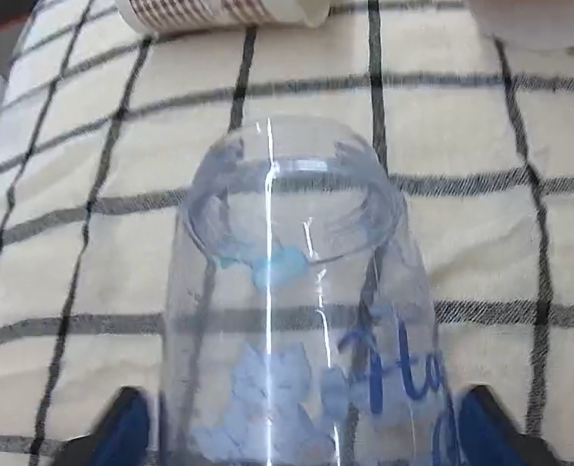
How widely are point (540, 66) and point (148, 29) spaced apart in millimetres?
189

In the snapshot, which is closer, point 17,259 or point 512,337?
point 512,337

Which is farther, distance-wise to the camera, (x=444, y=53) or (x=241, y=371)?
(x=444, y=53)

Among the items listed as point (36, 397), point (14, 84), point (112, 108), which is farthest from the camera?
point (14, 84)

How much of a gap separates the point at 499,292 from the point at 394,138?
71 millimetres

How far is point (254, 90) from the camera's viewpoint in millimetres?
201

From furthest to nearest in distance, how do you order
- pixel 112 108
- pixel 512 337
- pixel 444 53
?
1. pixel 112 108
2. pixel 444 53
3. pixel 512 337

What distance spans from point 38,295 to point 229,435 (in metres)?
0.140

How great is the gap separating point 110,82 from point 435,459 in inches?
9.02

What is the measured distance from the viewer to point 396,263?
0.101 meters

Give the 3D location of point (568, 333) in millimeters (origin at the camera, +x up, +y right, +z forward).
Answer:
(-31, 91, 129)

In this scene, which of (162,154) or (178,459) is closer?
(178,459)

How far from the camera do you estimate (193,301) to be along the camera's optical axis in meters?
0.101

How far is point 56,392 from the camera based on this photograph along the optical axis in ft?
0.526

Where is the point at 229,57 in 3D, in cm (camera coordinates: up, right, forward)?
(8.5, -2.8, 21.4)

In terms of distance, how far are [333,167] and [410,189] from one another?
0.199 feet

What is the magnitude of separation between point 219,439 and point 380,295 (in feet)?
0.142

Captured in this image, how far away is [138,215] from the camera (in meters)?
0.185

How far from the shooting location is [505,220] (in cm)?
15.0

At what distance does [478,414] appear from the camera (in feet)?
0.298

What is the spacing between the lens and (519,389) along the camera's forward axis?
0.126m

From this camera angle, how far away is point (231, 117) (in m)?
0.197

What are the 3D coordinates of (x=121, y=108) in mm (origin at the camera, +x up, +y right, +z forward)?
(63, -82, 216)
